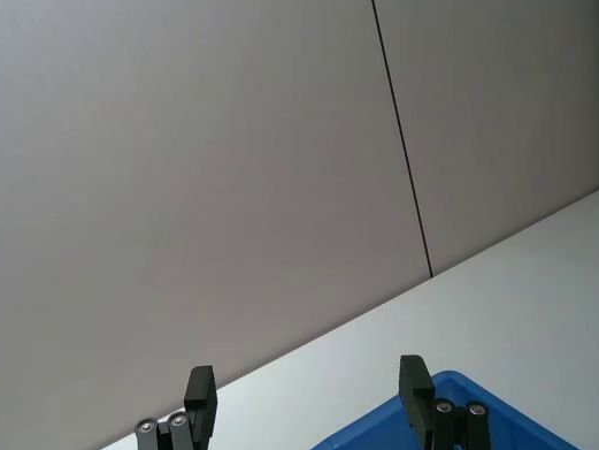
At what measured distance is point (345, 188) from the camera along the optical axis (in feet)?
1.995

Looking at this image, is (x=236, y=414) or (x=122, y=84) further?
(x=236, y=414)

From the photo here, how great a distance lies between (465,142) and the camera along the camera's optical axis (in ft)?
2.237

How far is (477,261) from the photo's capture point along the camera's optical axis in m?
0.701

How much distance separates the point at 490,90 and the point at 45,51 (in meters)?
0.592

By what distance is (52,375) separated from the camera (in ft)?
1.579

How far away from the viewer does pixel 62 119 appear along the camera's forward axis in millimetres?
448

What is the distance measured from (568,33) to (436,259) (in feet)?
1.373

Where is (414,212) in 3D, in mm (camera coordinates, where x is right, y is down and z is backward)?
(167, -18, -667)

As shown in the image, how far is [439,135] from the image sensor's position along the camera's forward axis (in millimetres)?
660

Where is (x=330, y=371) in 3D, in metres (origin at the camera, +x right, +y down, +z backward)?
(0.037, 0.175, -0.544)

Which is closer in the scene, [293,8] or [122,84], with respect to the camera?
[122,84]

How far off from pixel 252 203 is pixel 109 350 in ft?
0.773

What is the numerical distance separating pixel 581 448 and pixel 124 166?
0.491m

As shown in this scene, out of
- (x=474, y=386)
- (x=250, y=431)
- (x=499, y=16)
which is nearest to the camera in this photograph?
(x=474, y=386)

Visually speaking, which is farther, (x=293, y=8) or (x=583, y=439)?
(x=293, y=8)

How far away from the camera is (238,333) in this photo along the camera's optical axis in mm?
573

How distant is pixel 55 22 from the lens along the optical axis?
43.2cm

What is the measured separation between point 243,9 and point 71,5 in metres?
0.180

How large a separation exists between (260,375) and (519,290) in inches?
13.92

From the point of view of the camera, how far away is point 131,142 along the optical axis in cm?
48.0

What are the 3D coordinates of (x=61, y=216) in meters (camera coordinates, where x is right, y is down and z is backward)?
(-0.248, -0.008, -0.461)

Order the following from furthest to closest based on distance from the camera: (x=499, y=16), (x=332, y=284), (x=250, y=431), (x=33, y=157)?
(x=499, y=16)
(x=332, y=284)
(x=250, y=431)
(x=33, y=157)
